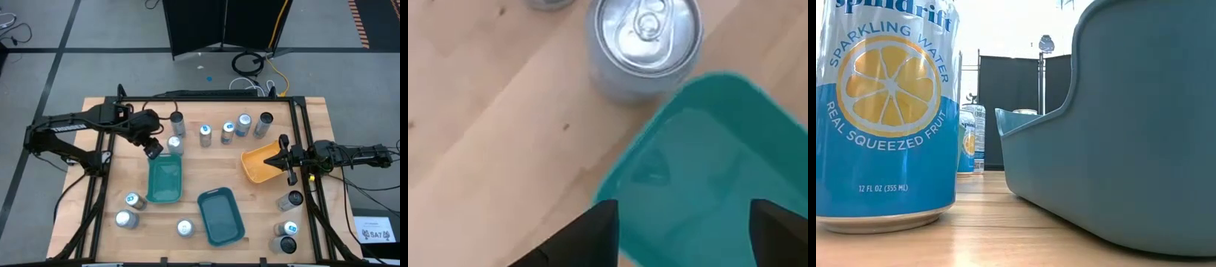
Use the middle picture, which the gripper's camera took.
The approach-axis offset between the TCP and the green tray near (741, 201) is 201 millimeters.
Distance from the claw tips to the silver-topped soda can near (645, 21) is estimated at 121 millimeters.
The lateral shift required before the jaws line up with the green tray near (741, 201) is 70 millimeters to the right.
